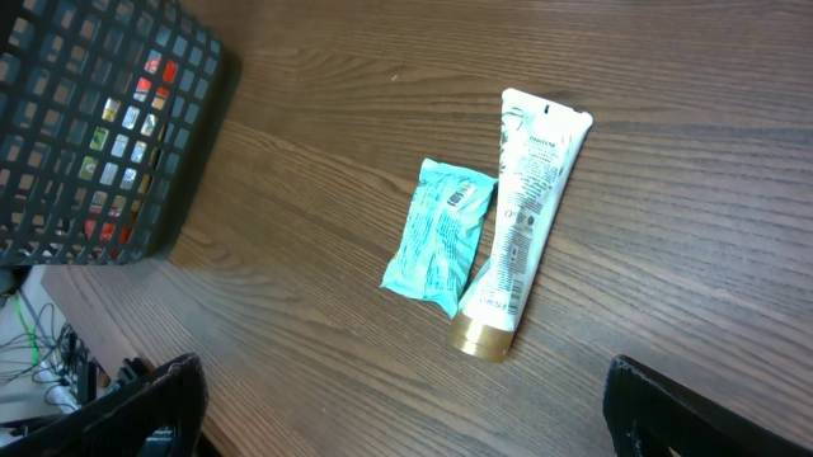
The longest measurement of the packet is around 12.2 cm.
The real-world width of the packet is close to 6.5 cm.
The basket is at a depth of 45.1 cm.
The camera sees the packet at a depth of 35.1 cm.
